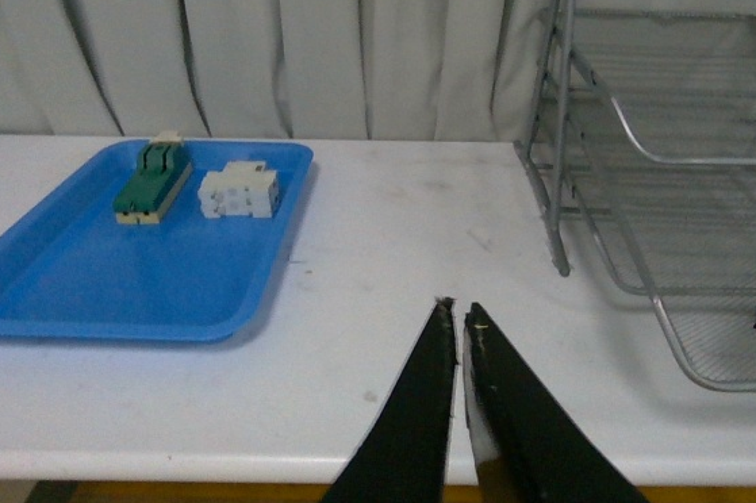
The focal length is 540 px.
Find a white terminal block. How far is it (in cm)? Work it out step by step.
Location: (244, 189)
Opposite edges: (199, 189), (277, 189)
Apparent size = 277 - 199 = 78 px
Actual size ≈ 8.3 cm
Depth = focal length · actual size / apparent size = 540 · 8.3 / 78 = 57.5 cm
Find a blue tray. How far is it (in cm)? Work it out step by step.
Location: (72, 273)
Opposite edges: (0, 236), (286, 243)
Apparent size = √((286 - 0)² + (243 - 236)²) = 286 px
Actual size ≈ 27.6 cm
Depth = focal length · actual size / apparent size = 540 · 27.6 / 286 = 52.1 cm
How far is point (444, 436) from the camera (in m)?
0.069
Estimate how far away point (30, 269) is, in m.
0.515
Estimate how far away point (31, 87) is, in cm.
71.6
